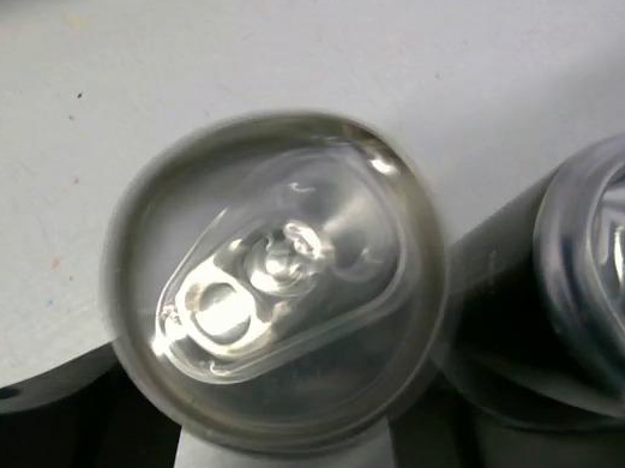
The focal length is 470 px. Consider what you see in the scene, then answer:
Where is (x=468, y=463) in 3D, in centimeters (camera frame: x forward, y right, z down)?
(6.8, 2.3, 3.4)

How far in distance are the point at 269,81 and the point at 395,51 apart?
0.074m

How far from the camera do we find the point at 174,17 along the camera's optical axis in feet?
0.865

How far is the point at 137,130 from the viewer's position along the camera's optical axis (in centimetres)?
23.9

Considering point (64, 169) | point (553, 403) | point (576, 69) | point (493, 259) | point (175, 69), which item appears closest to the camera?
point (553, 403)

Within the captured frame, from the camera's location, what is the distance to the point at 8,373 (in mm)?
197

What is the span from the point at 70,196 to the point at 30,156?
0.099 ft

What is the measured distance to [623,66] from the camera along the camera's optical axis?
0.909 feet

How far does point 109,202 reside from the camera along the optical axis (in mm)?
226

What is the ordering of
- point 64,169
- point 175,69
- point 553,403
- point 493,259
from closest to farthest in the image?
point 553,403
point 493,259
point 64,169
point 175,69

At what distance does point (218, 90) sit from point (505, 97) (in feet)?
0.515

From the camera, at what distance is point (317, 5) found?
0.274 meters

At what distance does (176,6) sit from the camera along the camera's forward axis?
10.47 inches

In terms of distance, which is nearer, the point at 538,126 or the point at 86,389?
the point at 86,389

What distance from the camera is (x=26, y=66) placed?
0.246 metres

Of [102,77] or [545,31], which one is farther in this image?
[545,31]

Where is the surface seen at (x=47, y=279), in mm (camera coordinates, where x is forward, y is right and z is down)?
(211, -121, 21)

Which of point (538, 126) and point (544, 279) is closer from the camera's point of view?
point (544, 279)

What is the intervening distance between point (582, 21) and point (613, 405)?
281 millimetres

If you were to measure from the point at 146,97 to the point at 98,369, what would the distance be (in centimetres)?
19.1

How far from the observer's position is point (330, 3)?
27.5 cm

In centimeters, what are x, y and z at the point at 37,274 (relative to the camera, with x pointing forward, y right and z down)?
(21.2, -12.6, 1.8)

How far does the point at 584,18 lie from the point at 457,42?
84 millimetres
